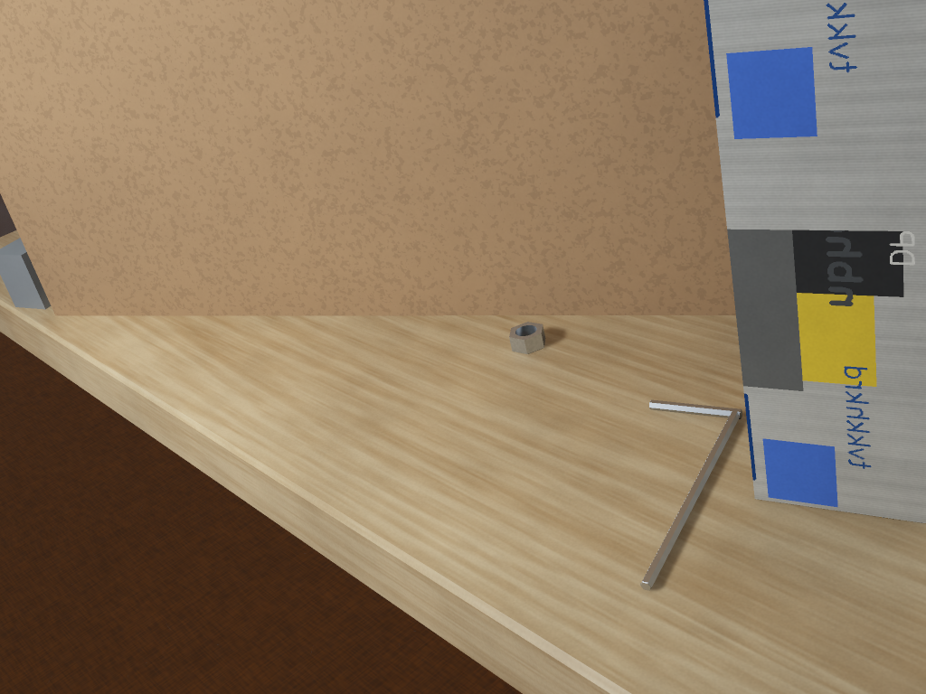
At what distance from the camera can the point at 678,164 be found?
378 mm

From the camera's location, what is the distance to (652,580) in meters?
0.283

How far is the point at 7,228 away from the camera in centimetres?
309.2

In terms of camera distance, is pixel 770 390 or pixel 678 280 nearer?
pixel 770 390

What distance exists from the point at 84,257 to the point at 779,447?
36.8 cm

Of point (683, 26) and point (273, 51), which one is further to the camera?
point (273, 51)

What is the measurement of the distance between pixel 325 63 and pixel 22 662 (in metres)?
1.576

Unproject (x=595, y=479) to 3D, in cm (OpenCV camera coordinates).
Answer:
(4.2, 4.2, 33.1)

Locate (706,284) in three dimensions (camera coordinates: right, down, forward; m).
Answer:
(0.093, -0.024, 0.399)

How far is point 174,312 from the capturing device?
51.8 cm

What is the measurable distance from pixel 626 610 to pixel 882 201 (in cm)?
12.2

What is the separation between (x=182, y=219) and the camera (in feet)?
1.588

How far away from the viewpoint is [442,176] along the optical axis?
41.9cm

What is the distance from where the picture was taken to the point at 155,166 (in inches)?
18.64

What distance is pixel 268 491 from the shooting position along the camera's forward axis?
1.264 feet

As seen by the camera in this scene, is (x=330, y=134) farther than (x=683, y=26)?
Yes

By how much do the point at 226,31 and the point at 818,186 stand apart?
10.46 inches
